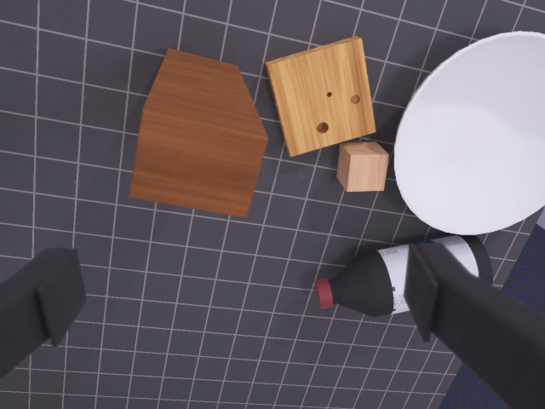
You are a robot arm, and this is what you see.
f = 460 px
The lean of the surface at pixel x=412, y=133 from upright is 57 deg.
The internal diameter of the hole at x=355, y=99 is 0.9 cm.
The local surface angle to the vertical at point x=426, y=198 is 43 deg.
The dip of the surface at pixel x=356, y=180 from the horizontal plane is 0 deg.
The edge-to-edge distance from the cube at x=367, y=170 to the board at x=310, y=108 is 0.7 cm.
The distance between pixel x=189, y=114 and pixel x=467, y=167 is 35.4 cm.
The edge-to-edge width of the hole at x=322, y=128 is 1.1 cm.
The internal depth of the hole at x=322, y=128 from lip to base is 1.2 cm.
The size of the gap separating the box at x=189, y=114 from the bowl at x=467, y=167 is 14.3 cm.
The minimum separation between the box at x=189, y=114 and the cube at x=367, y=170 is 11.5 cm.
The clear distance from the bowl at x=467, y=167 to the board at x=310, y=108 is 2.1 cm.
